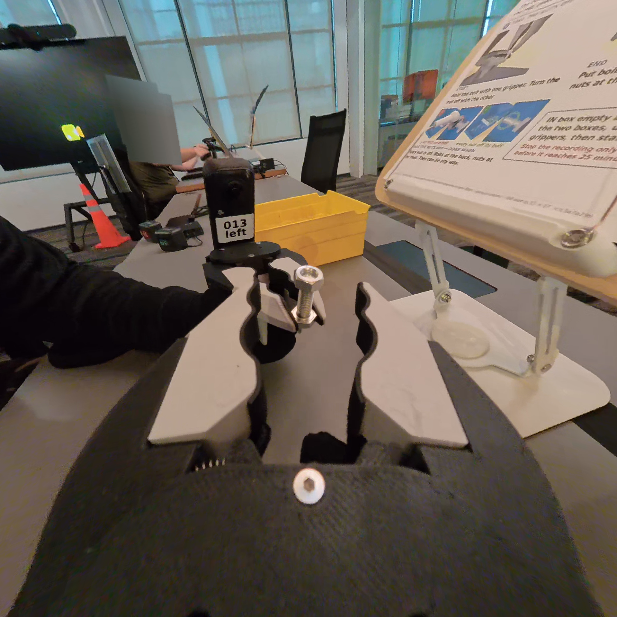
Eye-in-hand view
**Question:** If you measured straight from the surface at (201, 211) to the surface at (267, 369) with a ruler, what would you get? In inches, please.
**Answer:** 40.5 inches

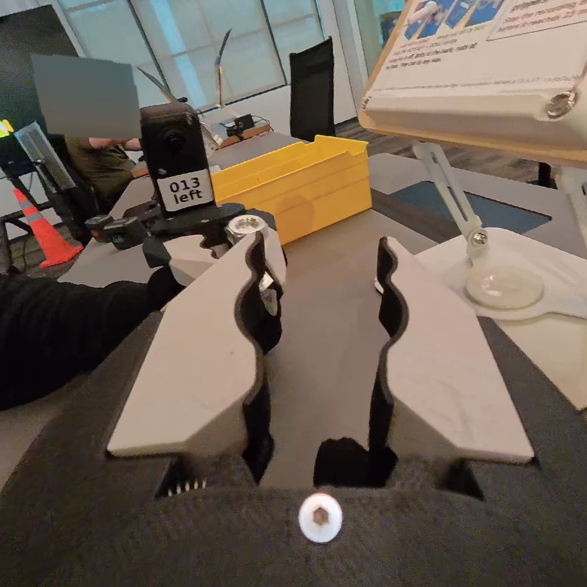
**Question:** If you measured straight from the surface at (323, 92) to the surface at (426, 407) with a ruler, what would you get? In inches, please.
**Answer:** 68.5 inches

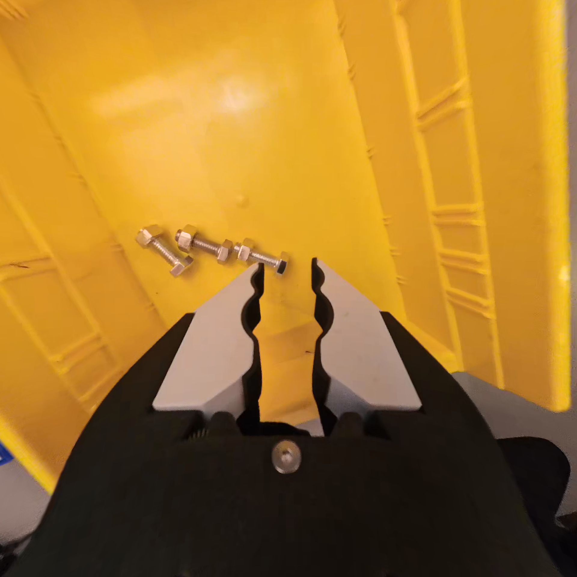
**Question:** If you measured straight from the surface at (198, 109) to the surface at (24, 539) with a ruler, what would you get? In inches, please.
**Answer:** 17.6 inches

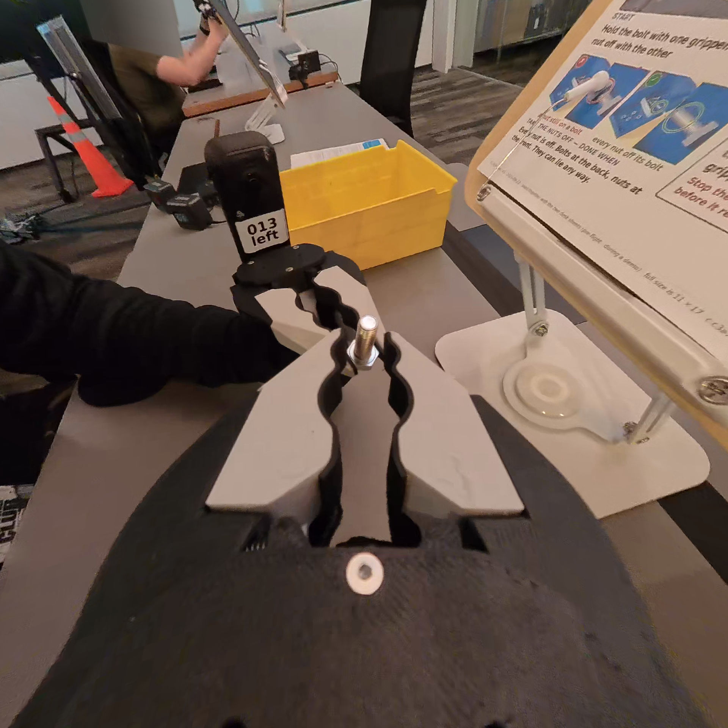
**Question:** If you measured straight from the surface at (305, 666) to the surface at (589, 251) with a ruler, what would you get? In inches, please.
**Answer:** 8.8 inches

